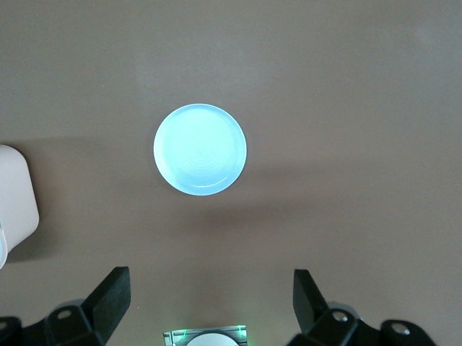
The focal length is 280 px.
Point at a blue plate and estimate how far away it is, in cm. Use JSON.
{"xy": [199, 140], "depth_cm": 56.7}
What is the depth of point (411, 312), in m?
0.680
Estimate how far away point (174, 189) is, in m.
0.591
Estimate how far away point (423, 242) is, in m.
0.641
